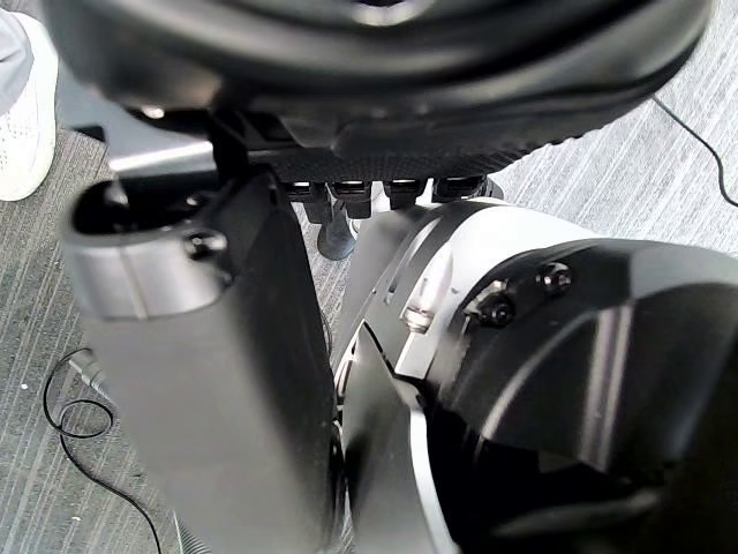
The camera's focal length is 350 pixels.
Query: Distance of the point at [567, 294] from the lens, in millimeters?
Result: Maybe 70mm.
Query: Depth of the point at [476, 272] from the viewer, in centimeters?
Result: That's 8.9cm.
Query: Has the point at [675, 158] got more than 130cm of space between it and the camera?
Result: No.
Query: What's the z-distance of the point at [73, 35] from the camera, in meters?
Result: 0.038m from the camera.
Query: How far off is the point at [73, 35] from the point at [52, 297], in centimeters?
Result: I get 77.5cm.
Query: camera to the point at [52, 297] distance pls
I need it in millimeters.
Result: The depth is 601mm.
